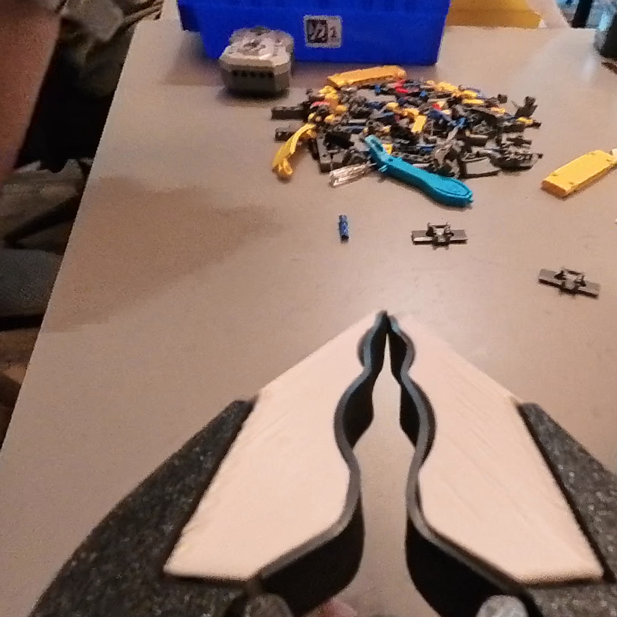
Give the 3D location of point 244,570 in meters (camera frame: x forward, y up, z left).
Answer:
(0.063, -0.037, 0.008)

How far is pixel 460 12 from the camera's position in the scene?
752 millimetres

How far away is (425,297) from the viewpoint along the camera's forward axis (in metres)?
0.27

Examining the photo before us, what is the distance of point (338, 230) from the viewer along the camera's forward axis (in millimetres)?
327

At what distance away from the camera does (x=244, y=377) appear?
236 millimetres

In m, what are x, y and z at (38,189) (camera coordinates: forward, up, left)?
(1.845, 0.378, 0.887)

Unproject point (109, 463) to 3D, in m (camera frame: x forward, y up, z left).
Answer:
(0.207, -0.069, 0.081)

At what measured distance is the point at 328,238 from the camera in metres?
0.32

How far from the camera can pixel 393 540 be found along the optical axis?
0.17m

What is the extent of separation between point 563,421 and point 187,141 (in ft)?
1.21

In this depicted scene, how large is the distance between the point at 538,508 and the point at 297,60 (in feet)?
1.97

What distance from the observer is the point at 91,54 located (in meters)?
1.12

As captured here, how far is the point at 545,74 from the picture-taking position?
0.56m

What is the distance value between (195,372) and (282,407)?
0.505ft

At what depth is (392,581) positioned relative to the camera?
0.16 metres

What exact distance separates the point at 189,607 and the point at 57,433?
0.19 meters
